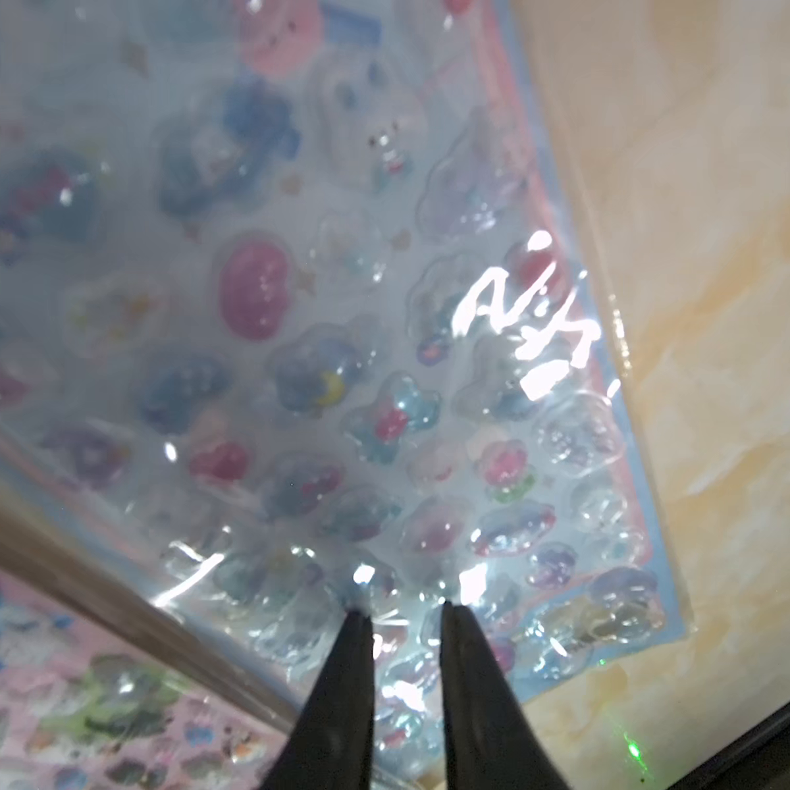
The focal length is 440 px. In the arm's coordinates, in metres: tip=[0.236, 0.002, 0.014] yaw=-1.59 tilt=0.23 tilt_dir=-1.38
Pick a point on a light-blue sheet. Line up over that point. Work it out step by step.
Light-blue sheet: pixel (338, 343)
Going straight down, the gripper lands at: (407, 613)
Gap right in the image ≈ -0.011 m
Gap up in the image ≈ 0.062 m
Image right, in the arm's axes = (cos(yaw), sin(yaw)) = (cos(-1.59), sin(-1.59)) = (-0.019, -1.000)
Image up, in the arm's axes = (-sin(yaw), cos(yaw)) = (1.000, -0.019)
Move = gap right · image right + gap up · image up = -0.011 · (-0.019, -1.000) + 0.062 · (1.000, -0.019) = (0.062, 0.010) m
New position = tip + move = (0.236, 0.002) + (0.062, 0.010) = (0.298, 0.012) m
Distance to move = √(0.062² + 0.010²) = 0.063 m
Lined up before the move (within 0.02 m)? 0.063 ≥ 0.02, so no
